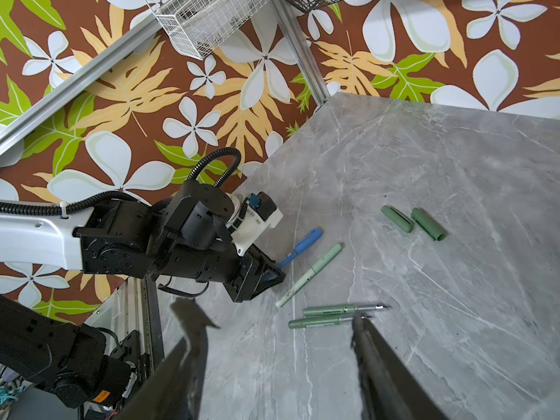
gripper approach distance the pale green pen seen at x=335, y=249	28 cm
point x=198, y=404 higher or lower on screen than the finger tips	lower
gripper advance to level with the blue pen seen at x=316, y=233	33 cm
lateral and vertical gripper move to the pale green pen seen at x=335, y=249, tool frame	10 cm right, 20 cm down
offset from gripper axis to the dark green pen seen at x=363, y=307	12 cm right, 21 cm down
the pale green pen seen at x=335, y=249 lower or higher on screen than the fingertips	higher
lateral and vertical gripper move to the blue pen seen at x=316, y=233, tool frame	7 cm right, 21 cm down
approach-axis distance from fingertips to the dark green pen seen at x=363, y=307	18 cm
